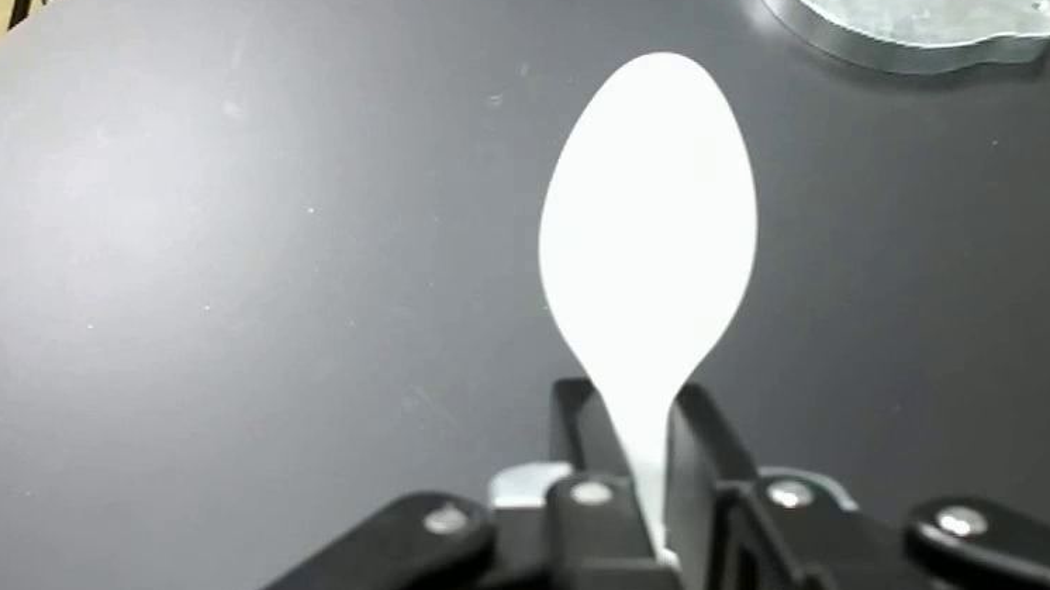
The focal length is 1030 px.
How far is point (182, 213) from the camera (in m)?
0.46
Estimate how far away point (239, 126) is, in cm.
48.7
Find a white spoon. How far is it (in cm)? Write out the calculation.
Position in the image: (649, 217)
Opposite edges: (540, 260), (729, 320)
Apparent span = sqrt((729 - 540)^2 + (320 - 260)^2) = 198 px
Actual span: about 3.2 cm
Distance = focal length * actual span / apparent span = 1030 * 3.2 / 198 = 16.6 cm
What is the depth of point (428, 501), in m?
0.12
